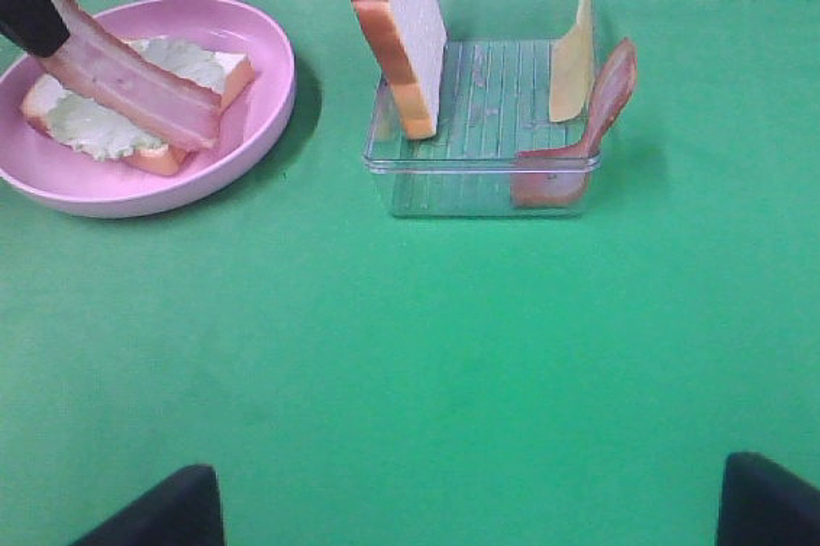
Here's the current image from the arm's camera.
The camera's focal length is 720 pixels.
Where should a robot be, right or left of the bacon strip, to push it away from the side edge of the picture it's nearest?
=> left
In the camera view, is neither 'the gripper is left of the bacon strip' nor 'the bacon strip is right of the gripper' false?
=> no
